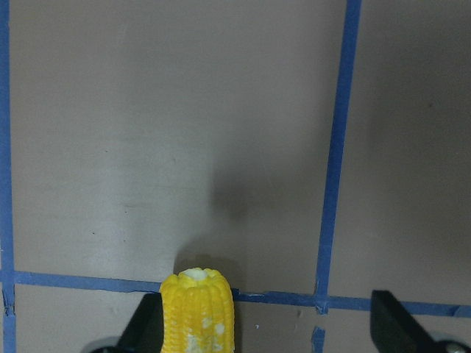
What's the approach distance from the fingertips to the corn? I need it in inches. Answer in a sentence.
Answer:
Along where the gripper points, the separation between its tips and the corn is 2.0 inches.
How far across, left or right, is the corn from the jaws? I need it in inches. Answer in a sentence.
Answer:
In the left-right direction, the corn is displaced from the claw by 1.5 inches left.
